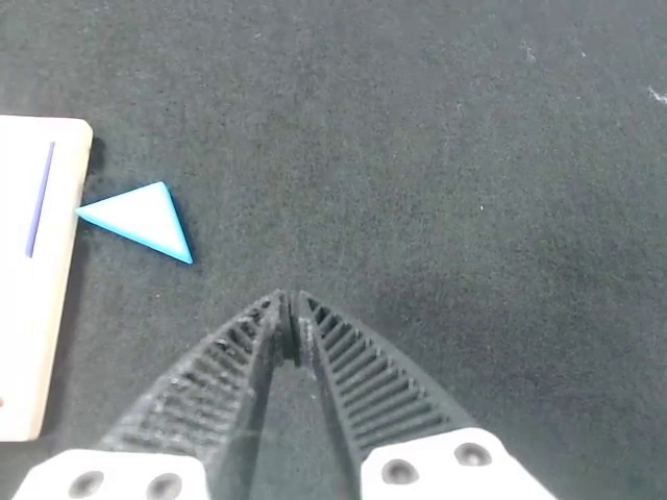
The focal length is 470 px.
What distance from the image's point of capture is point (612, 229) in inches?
7.81

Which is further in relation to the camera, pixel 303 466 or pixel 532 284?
pixel 532 284

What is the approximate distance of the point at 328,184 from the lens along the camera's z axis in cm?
19.7

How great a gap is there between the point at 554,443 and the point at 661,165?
0.431 feet

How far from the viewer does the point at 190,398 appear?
94 mm

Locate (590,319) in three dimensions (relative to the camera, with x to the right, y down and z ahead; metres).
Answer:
(0.103, 0.030, 0.186)

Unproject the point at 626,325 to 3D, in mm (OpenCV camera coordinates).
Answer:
(117, 32, 186)

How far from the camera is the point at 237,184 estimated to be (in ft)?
0.637

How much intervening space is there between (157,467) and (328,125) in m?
0.159

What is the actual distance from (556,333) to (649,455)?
0.173 ft

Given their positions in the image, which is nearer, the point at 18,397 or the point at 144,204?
the point at 18,397

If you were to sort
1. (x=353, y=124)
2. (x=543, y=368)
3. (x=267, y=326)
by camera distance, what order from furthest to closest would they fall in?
(x=353, y=124)
(x=543, y=368)
(x=267, y=326)

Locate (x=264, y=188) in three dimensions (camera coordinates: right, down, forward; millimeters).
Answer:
(-26, -22, 195)

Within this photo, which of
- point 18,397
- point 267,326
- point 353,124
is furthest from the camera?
point 353,124

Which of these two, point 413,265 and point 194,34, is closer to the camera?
point 413,265

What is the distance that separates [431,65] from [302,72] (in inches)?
2.36

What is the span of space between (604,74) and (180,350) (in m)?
0.225

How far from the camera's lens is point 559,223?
7.79 inches

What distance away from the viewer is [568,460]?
0.169 meters

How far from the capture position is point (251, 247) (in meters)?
0.186

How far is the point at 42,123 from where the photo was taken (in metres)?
0.190

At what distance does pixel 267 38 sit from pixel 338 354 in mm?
165

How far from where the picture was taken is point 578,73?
223 millimetres
